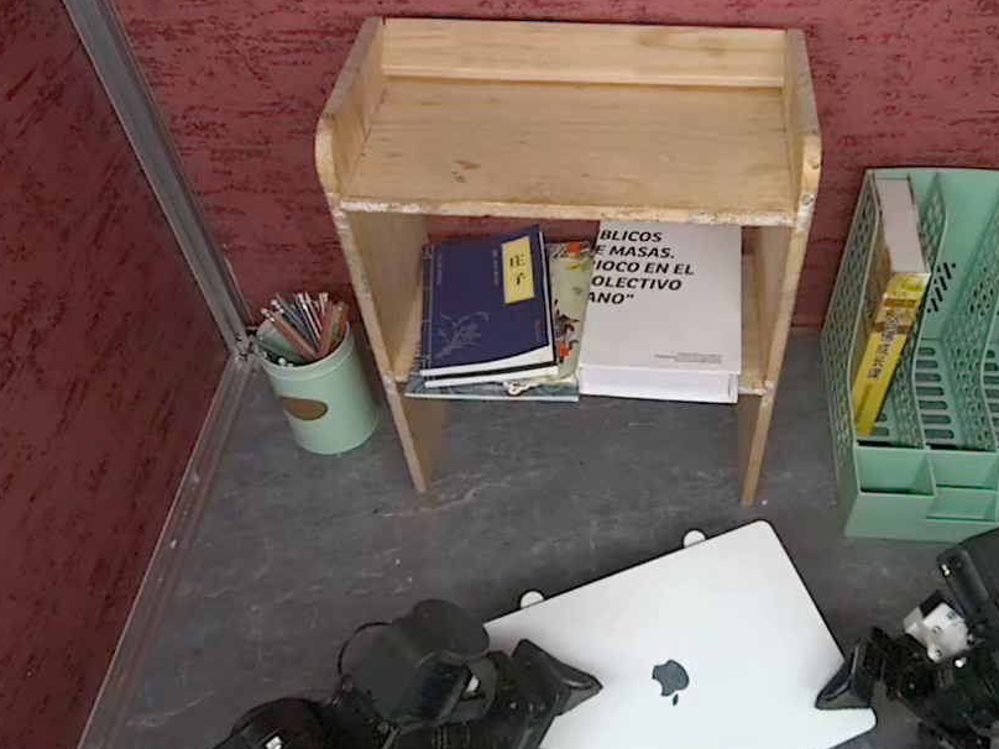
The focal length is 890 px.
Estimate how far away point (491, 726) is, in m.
0.632
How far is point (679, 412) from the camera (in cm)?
115.1
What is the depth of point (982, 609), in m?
0.671
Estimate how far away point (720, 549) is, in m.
0.858
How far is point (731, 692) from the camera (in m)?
0.778
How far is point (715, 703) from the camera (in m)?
0.770
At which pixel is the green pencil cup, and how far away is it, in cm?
(339, 417), 106.6 cm
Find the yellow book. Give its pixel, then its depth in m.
(873, 388), 1.048 m
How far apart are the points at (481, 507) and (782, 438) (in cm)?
38.4
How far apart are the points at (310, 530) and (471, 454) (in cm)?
20.5
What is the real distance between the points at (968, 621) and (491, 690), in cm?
36.4
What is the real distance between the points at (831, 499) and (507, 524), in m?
0.384
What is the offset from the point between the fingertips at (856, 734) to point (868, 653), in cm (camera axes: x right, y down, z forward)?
-0.4, -8.6, -5.5
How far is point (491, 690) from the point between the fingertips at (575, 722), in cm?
10.3
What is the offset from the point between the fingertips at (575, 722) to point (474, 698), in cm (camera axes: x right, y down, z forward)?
-6.7, -4.7, -8.8
